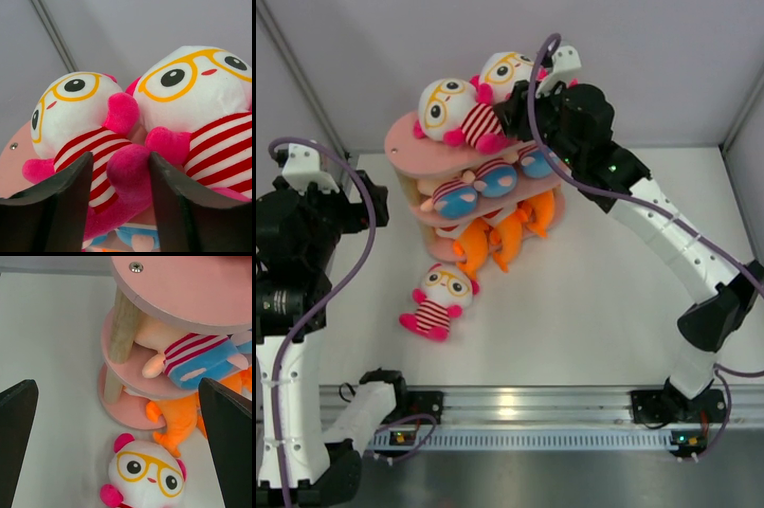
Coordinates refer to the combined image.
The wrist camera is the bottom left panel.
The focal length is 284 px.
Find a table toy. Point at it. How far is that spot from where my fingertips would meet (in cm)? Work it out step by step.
Where the fingertips would meet: pixel (116, 386), depth ≈ 14.9 cm
Table toy: pixel (145, 476), depth ≈ 42.9 cm
Forward = object depth − fingertip depth = 42.9 − 14.9 = 28.0 cm
Right of the fingertips ≈ 4.5 cm
Down from the fingertips ≈ 17.4 cm
Straight-line distance = √(forward² + right² + down²) = √(28.0² + 4.5² + 17.4²) = 33.3 cm
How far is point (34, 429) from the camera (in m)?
0.525
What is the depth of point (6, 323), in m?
0.636
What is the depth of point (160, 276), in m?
0.251
